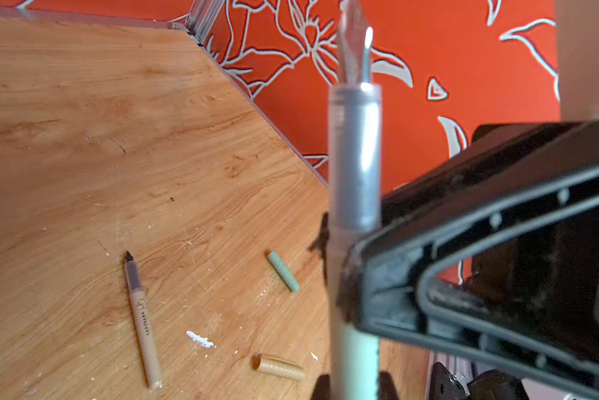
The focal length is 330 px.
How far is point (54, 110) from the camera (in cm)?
36.2
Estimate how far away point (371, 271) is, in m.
0.062
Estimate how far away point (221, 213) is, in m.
0.437
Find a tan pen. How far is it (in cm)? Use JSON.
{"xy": [135, 292], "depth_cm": 30.3}
